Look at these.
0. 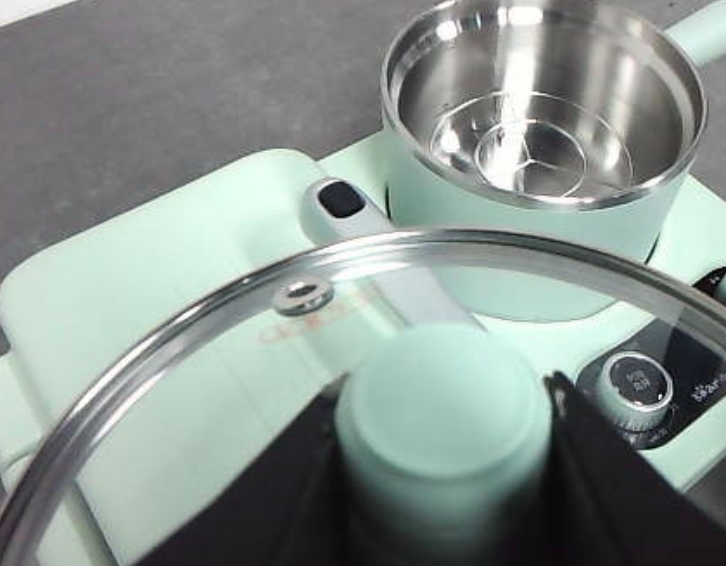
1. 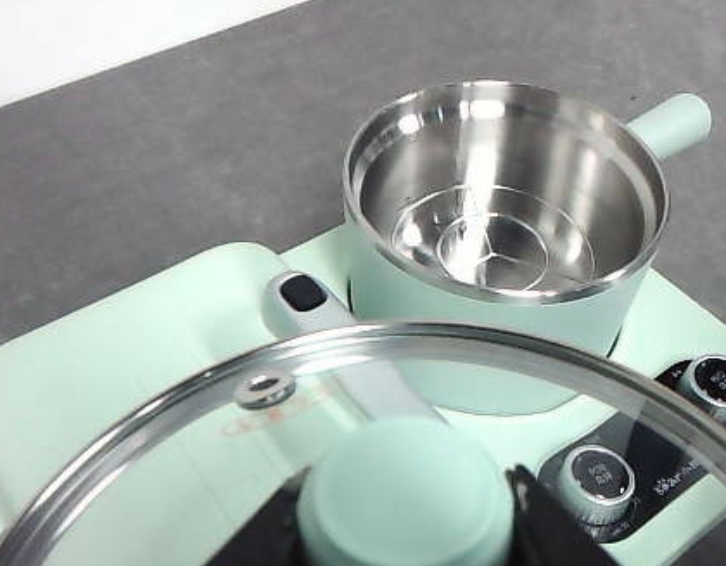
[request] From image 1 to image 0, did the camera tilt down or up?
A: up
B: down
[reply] B
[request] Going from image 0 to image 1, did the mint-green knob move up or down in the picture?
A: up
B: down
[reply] B
